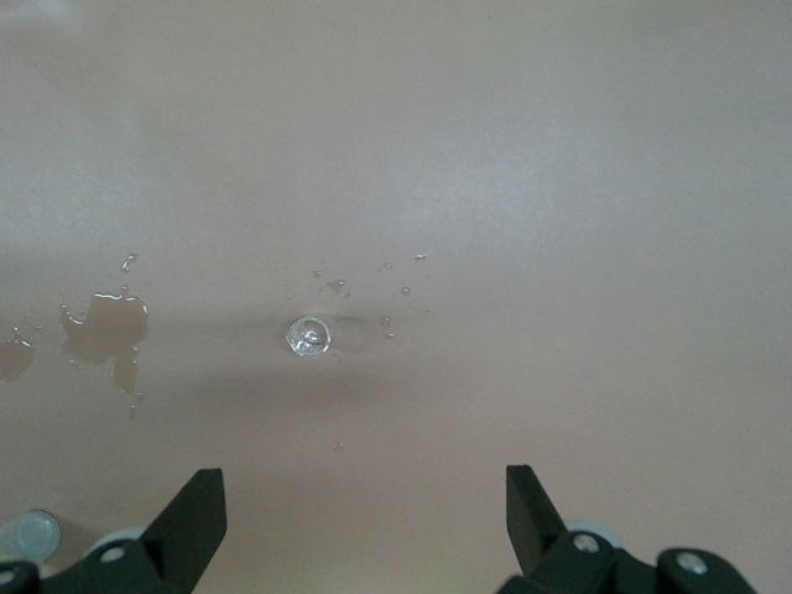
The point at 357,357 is 0 centimeters above the tabletop.
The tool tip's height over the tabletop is 48 centimeters.
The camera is 64 centimeters above the tabletop.
